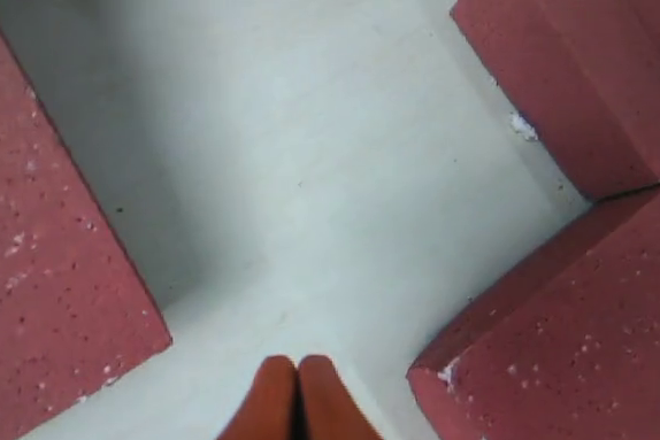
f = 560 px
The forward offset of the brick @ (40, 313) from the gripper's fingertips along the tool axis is 5.2 cm.
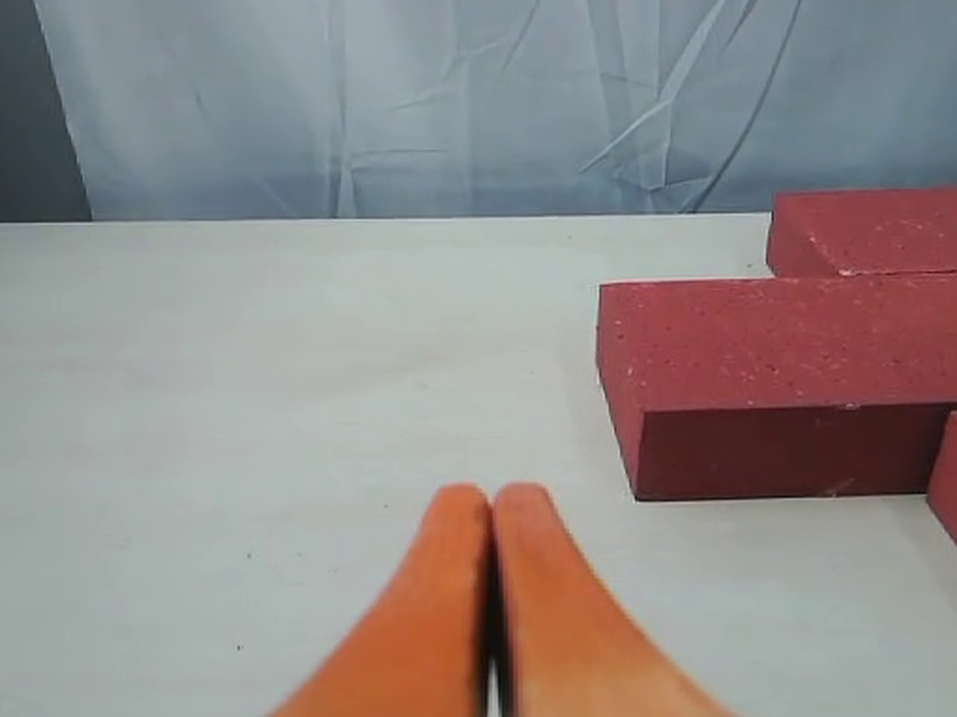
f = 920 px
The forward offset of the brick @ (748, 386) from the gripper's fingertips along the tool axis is 26.4 cm.
